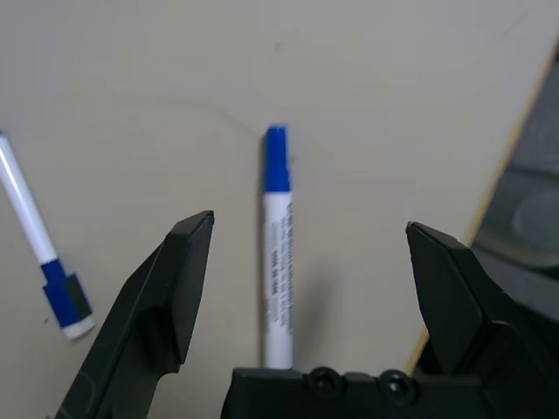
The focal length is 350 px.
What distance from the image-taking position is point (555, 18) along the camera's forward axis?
17.5 centimetres

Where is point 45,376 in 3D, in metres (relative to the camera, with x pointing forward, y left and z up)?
(0.191, 0.131, -0.093)

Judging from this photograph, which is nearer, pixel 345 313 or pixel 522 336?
pixel 522 336

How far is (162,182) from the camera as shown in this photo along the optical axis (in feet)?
0.599

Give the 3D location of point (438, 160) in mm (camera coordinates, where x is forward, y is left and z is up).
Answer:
(183, -86, 27)

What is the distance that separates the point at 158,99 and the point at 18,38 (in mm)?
76

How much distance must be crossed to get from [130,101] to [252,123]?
0.212 feet

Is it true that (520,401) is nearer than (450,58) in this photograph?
Yes

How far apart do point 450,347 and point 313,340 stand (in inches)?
4.44

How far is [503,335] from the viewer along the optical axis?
7.5 centimetres

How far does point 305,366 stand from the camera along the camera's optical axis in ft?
0.633

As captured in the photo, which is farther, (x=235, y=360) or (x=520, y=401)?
(x=235, y=360)

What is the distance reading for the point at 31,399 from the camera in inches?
7.58

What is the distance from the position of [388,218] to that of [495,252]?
25.6 centimetres

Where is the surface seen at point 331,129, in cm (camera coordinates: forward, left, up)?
(18.1, -2.8, 4.3)

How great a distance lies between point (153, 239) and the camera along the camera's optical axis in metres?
0.185

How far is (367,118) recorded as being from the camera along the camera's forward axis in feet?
0.593

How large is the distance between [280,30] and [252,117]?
47 mm

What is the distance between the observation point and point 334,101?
18.0cm

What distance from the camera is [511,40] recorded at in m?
0.178

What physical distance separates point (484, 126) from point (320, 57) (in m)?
0.095
